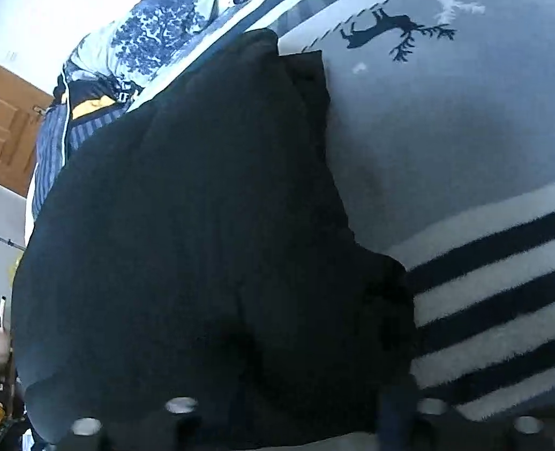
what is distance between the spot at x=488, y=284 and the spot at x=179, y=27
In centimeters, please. 89.1cm.
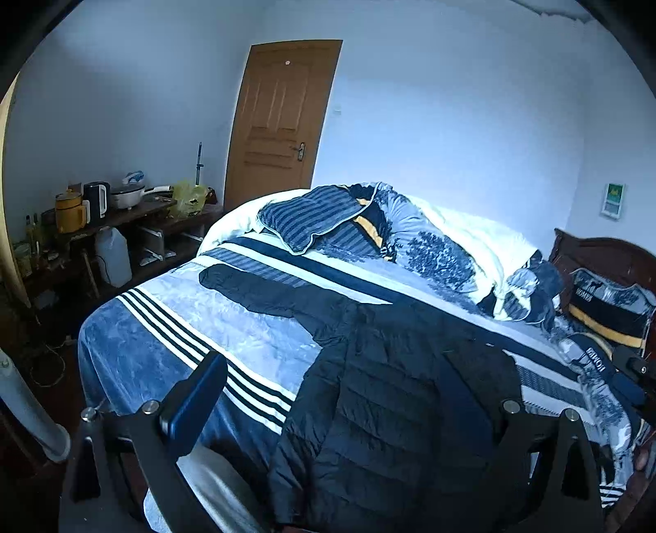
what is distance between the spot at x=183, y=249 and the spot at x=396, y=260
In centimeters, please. 143.6cm.
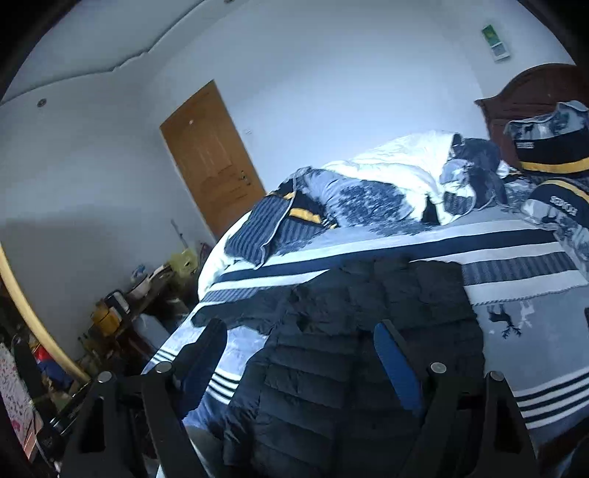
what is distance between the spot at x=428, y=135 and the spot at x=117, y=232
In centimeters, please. 260.6cm.
